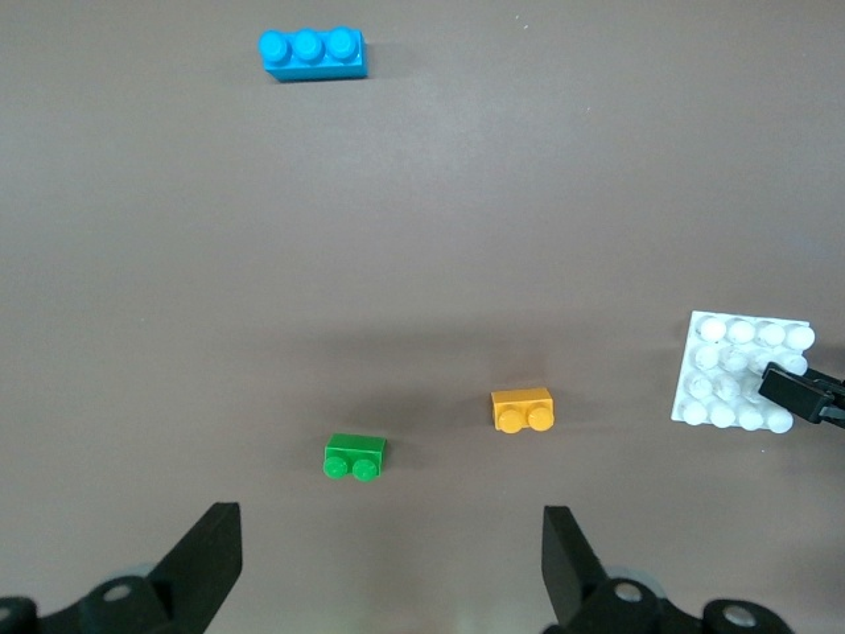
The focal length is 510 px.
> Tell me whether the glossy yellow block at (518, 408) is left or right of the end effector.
right
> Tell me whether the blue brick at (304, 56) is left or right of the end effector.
left
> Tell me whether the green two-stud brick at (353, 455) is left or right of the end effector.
left
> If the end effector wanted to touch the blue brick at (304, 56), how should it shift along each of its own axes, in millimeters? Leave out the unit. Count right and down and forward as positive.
[-103, -281, 331]
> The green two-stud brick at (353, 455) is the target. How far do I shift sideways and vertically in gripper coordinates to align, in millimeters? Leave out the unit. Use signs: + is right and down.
[-70, 116]
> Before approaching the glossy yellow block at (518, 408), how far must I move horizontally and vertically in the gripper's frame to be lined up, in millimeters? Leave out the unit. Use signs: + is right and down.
[107, 62]
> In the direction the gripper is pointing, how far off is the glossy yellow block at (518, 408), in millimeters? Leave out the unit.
374
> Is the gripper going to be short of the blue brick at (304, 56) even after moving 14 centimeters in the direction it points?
Yes
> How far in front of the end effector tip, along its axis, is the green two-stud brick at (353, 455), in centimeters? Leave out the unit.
38.5
